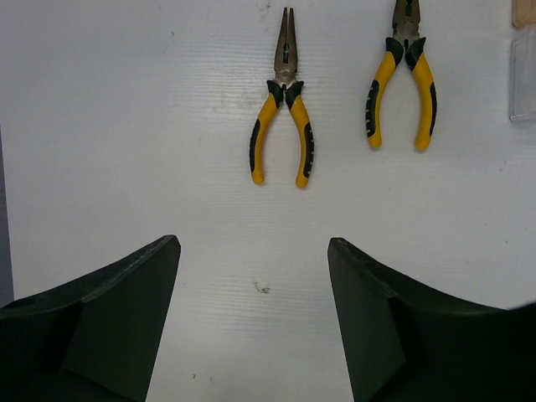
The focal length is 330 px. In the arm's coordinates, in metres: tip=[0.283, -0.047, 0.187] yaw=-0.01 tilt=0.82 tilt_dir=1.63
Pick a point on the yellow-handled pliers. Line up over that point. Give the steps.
Yellow-handled pliers: pixel (406, 39)
Spot straight below the gripper: (273, 212)
Gap right in the image ≈ 0.117 m
Gap up in the image ≈ 0.154 m
Image right, in the arm's axes = (cos(yaw), sin(yaw)) = (cos(-0.01), sin(-0.01)) = (1.000, -0.010)
Image up, in the arm's axes = (-sin(yaw), cos(yaw)) = (0.010, 1.000)
Move = gap right × image right + gap up × image up = 0.117 × (1.000, -0.010) + 0.154 × (0.010, 1.000) = (0.119, 0.153) m
Goal = tip + move = (0.283, -0.047) + (0.119, 0.153) = (0.402, 0.106) m
Length of the move = √(0.119² + 0.153²) = 0.194 m
Already lined up (within 0.02 m)? 0.194 ≥ 0.02, so no
